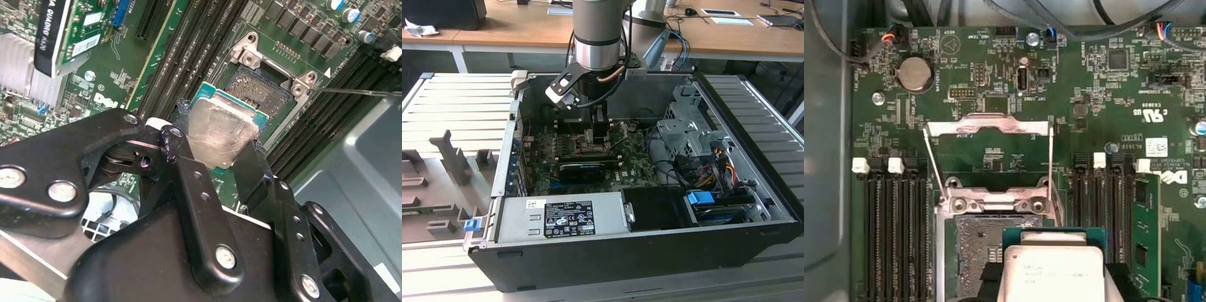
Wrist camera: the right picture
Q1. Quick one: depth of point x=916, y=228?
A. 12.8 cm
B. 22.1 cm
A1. B

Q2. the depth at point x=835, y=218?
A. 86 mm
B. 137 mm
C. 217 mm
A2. C

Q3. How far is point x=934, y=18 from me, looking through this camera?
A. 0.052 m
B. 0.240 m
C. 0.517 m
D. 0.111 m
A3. B

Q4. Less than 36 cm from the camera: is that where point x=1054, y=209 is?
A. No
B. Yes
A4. B

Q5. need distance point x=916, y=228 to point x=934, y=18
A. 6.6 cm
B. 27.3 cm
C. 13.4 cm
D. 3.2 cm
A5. C

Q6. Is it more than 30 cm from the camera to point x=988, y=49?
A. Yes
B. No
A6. B

